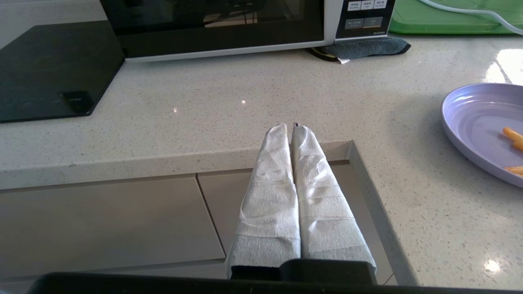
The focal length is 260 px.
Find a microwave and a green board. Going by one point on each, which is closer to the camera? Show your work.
Microwave: at (166, 30), depth ≈ 44.4 cm
Green board: at (418, 18), depth ≈ 56.5 cm
Comparison: 44.4 < 56.5
Closer to the camera: microwave
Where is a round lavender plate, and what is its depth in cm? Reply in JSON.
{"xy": [482, 107], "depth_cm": 37.1}
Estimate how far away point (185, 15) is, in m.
0.432
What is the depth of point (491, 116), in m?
0.359
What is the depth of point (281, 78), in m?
0.463
